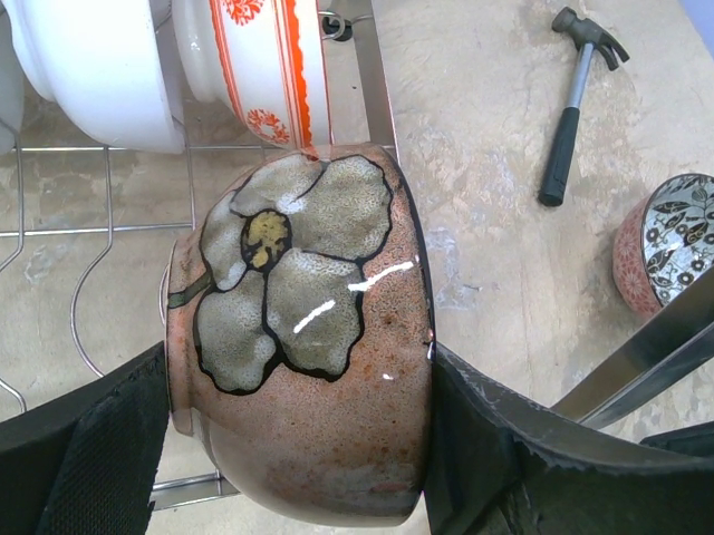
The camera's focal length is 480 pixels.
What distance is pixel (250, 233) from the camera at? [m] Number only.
0.122
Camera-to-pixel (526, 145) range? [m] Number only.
0.365
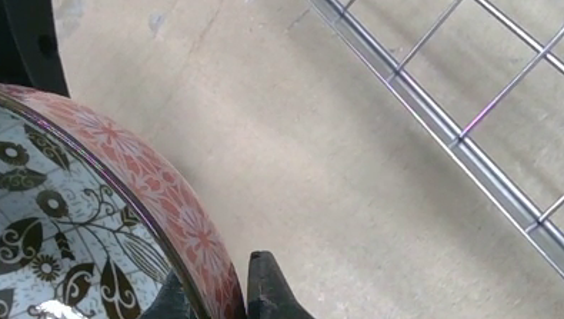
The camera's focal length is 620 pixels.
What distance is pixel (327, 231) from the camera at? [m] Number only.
0.297
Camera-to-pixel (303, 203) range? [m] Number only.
0.310
